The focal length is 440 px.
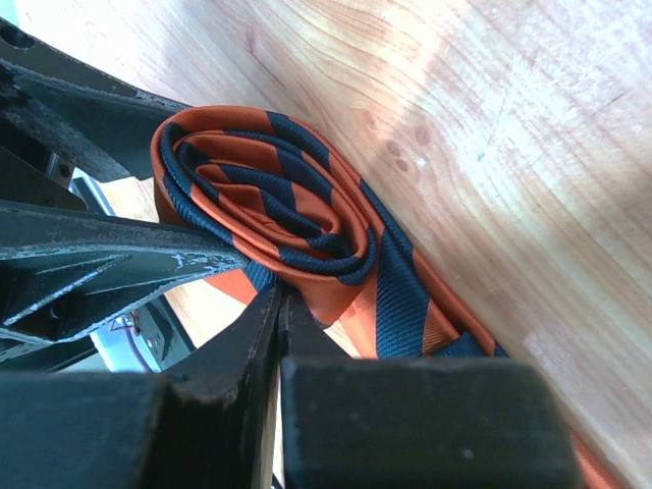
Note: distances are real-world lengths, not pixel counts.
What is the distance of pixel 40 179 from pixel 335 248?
11.4 cm

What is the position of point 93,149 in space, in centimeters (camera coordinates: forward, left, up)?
(15.4, 8.5, 3.5)

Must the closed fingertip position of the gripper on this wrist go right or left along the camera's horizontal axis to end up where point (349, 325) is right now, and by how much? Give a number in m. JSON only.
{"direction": "right", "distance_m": 0.024}

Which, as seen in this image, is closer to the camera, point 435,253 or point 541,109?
point 541,109

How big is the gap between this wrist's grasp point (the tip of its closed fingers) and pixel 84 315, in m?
0.073

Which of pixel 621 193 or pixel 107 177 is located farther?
pixel 107 177

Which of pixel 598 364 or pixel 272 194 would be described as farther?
pixel 272 194

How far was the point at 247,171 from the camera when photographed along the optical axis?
0.134 m

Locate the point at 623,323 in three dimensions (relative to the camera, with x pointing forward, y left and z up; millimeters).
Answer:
(98, -64, -17)

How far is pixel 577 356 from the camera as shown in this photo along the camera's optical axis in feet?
0.357

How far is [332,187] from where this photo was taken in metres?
0.137

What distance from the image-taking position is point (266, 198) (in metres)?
0.132

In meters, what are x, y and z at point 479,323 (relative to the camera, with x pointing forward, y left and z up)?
(0.125, -0.043, -0.022)

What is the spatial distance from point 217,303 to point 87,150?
140 mm

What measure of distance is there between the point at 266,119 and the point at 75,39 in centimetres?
24.4

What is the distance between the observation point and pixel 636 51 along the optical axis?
0.260 ft

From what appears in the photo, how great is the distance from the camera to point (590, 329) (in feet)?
0.341

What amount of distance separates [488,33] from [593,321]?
0.225 feet

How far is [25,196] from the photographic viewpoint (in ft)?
0.489

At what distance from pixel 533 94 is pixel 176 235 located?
9.6cm

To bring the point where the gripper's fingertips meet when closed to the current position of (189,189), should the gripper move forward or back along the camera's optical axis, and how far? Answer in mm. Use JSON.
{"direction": "back", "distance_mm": 28}

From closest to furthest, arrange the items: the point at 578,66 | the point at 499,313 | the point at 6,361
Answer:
the point at 578,66
the point at 499,313
the point at 6,361

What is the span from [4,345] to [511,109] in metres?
0.386

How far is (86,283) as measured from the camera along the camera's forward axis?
144 mm

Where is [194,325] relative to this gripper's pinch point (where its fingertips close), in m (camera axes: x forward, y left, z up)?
(0.179, 0.086, -0.045)

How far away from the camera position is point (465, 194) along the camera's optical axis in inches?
4.53

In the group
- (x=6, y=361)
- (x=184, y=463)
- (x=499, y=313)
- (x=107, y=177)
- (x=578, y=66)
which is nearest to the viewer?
(x=184, y=463)
